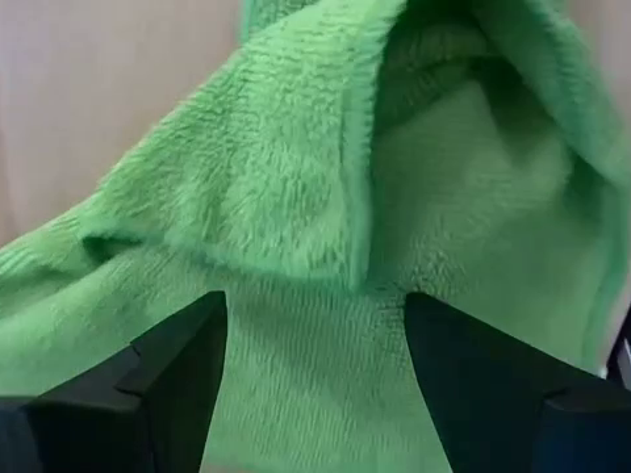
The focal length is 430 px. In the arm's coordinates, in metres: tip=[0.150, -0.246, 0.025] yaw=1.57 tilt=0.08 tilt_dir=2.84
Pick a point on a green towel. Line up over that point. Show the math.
Green towel: pixel (387, 225)
Where the gripper would land: (316, 291)
Offset right in the picture ~ 0.020 m
Offset up in the picture ~ 0.019 m
Picture right, in the arm's axes = (cos(yaw), sin(yaw)) = (cos(1.57), sin(1.57)) = (0.001, 1.000)
Picture up, in the arm's axes = (-sin(yaw), cos(yaw)) = (-1.000, 0.001)
Move = offset right * picture right + offset up * picture up = 0.020 * (0.001, 1.000) + 0.019 * (-1.000, 0.001) = (-0.019, 0.020) m
New position = tip + move = (0.150, -0.246) + (-0.019, 0.020) = (0.131, -0.226) m
Distance to move = sqrt((-0.019)**2 + 0.020**2) = 0.028 m
Lined up to begin with (within 0.02 m)? 0.028 >= 0.02, so no
